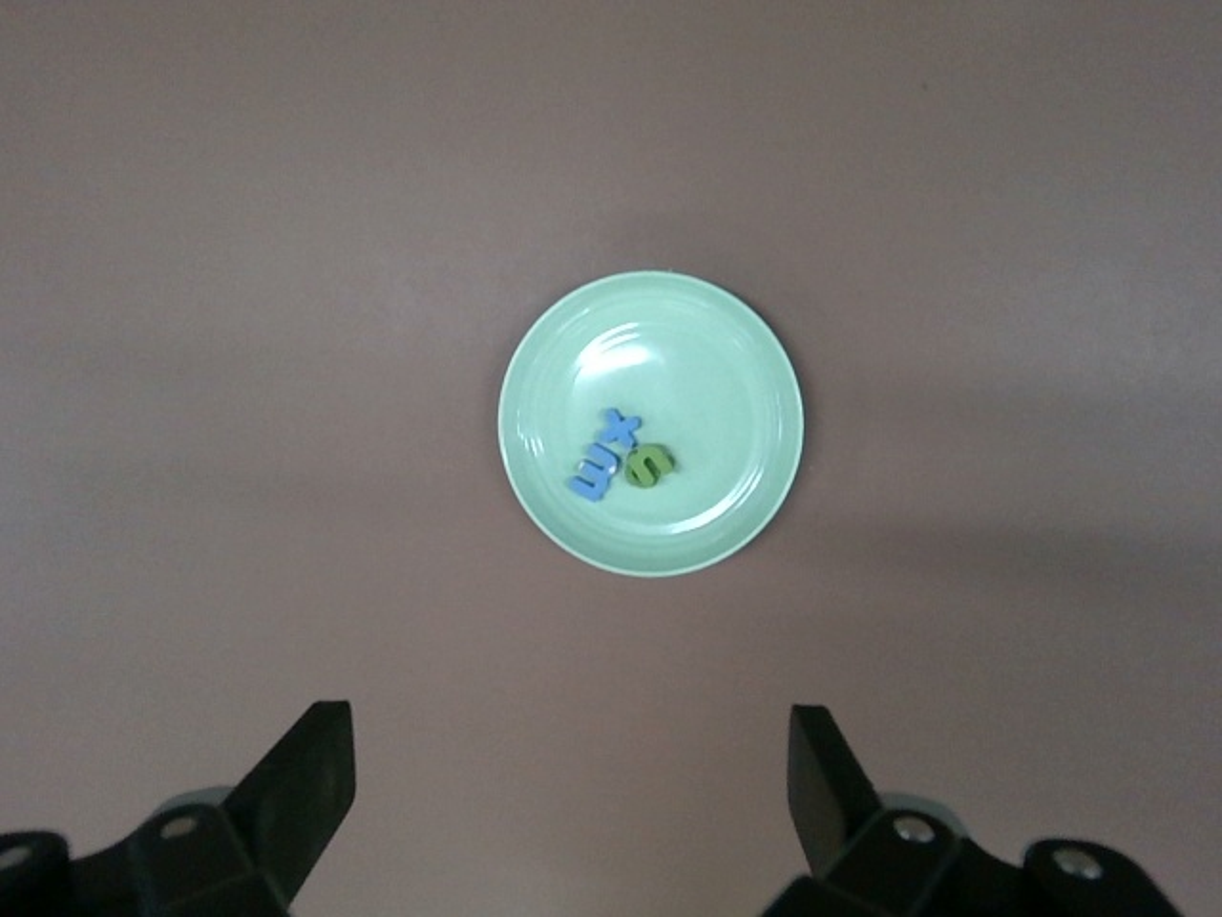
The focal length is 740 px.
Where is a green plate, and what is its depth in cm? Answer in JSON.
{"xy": [655, 344], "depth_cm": 49.2}
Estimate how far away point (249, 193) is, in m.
0.52
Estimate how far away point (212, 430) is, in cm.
55.8
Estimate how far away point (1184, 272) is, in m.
0.44
